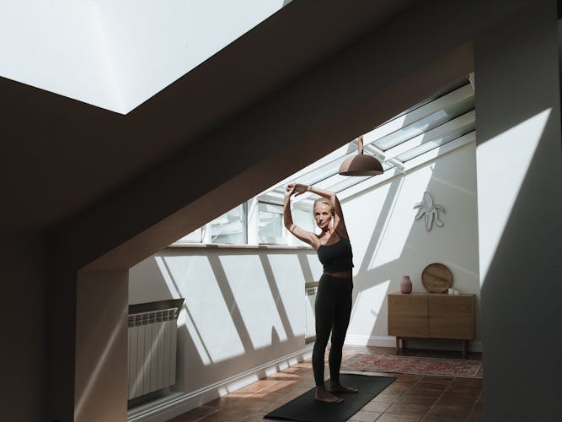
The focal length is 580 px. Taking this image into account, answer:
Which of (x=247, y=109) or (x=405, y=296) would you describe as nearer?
(x=247, y=109)

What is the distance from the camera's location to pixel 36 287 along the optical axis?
298 cm

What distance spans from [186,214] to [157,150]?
411 mm

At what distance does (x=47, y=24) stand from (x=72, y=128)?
36 cm

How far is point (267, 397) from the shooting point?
522 cm

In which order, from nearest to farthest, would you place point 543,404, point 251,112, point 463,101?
point 543,404 → point 251,112 → point 463,101

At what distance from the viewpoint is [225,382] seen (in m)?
5.31

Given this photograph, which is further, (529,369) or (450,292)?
(450,292)

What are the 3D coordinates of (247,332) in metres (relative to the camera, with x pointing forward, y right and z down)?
(5.78, -0.34, 1.21)

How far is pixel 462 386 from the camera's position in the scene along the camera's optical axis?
558 centimetres

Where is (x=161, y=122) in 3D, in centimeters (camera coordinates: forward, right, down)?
(234, -48, -35)

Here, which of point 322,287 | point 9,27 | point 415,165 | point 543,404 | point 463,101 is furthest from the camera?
point 415,165

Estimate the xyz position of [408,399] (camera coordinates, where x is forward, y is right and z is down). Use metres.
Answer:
(5.07, 1.11, 1.65)

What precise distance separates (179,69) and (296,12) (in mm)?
465

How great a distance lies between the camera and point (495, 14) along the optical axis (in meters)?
2.43

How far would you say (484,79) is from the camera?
245cm

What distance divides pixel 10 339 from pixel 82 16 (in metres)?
1.66

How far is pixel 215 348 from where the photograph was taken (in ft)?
17.1

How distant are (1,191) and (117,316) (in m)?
1.12

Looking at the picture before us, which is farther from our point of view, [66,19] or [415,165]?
[415,165]

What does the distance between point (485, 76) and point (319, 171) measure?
4688 millimetres

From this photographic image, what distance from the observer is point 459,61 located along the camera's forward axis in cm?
259

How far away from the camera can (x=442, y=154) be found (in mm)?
7937
